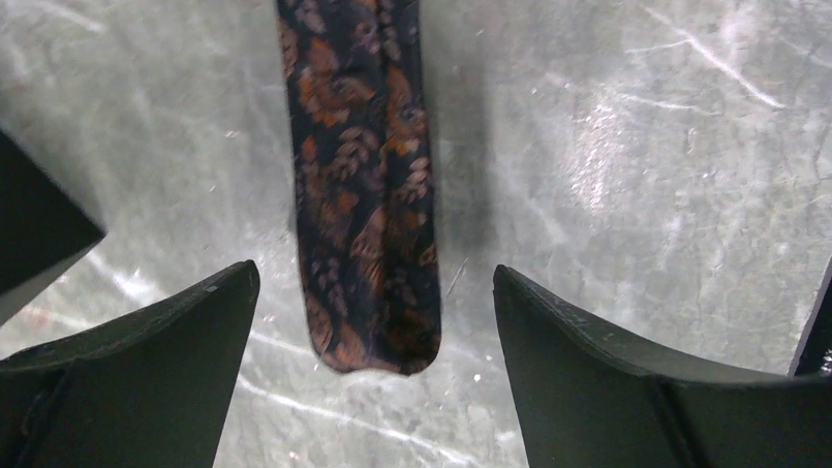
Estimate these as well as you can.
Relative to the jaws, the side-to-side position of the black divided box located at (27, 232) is 12 centimeters to the left.
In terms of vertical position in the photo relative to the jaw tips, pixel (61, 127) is further up.
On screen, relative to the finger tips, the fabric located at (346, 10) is higher.
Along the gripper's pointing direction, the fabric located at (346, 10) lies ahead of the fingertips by 5 centimeters.
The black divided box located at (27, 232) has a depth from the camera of 15 centimeters.
